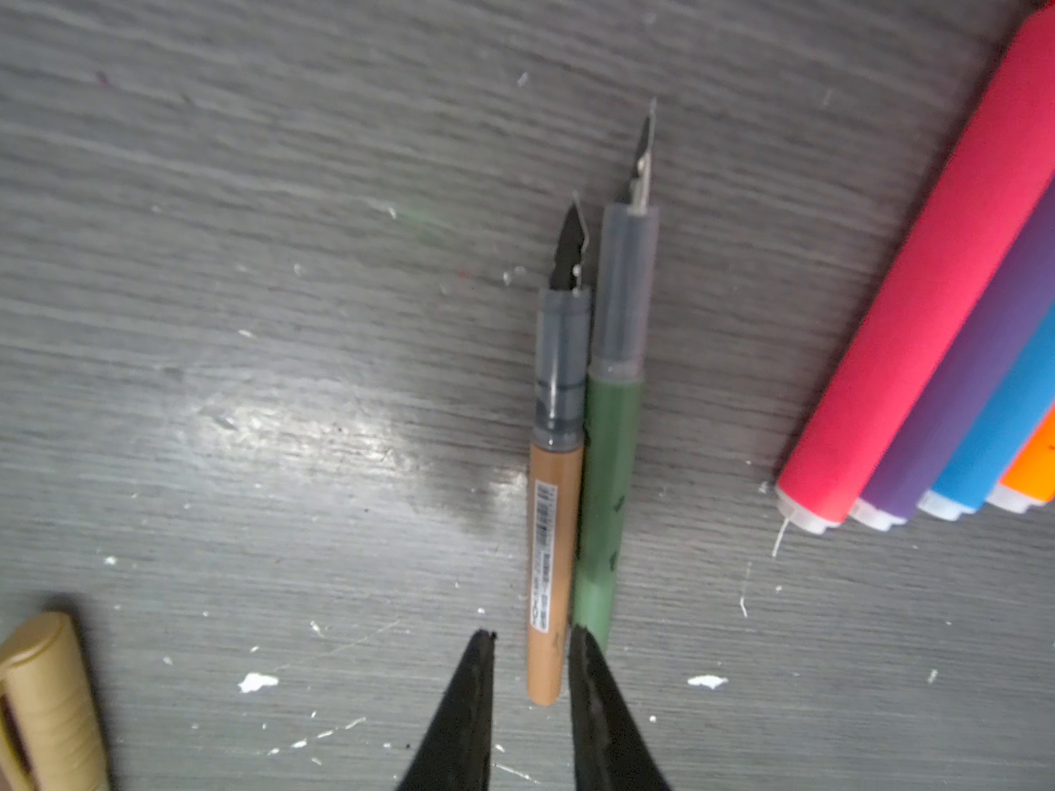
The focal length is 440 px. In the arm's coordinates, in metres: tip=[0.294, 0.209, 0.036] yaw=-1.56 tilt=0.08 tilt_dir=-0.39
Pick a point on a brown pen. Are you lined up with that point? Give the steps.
Brown pen: pixel (30, 679)
Going straight down, the gripper lands at: (530, 595)
Offset right in the picture ≈ -0.119 m
Offset up in the picture ≈ -0.015 m
Picture right, in the arm's axes = (cos(yaw), sin(yaw)) = (cos(-1.56), sin(-1.56)) = (0.011, -1.000)
Picture up, in the arm's axes = (-sin(yaw), cos(yaw)) = (1.000, 0.011)
Move = offset right × picture right + offset up × picture up = -0.119 × (0.011, -1.000) + (-0.015) × (1.000, 0.011) = (-0.016, 0.119) m
Target = tip + move = (0.294, 0.209) + (-0.016, 0.119) = (0.278, 0.328) m
Length of the move = √((-0.016)² + 0.119²) = 0.120 m
Lined up (within 0.02 m)? 0.120 ≥ 0.02, so no
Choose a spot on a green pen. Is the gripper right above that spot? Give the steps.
Green pen: pixel (632, 221)
Going straight down, the gripper lands at: (530, 595)
Offset right in the picture ≈ 0.019 m
Offset up in the picture ≈ 0.081 m
Picture right, in the arm's axes = (cos(yaw), sin(yaw)) = (cos(-1.56), sin(-1.56)) = (0.011, -1.000)
Picture up, in the arm's axes = (-sin(yaw), cos(yaw)) = (1.000, 0.011)
Move = offset right × picture right + offset up × picture up = 0.019 × (0.011, -1.000) + 0.081 × (1.000, 0.011) = (0.081, -0.018) m
Target = tip + move = (0.294, 0.209) + (0.081, -0.018) = (0.375, 0.191) m
Length of the move = √(0.081² + (-0.018)²) = 0.083 m
Lined up (within 0.02 m)? 0.083 ≥ 0.02, so no
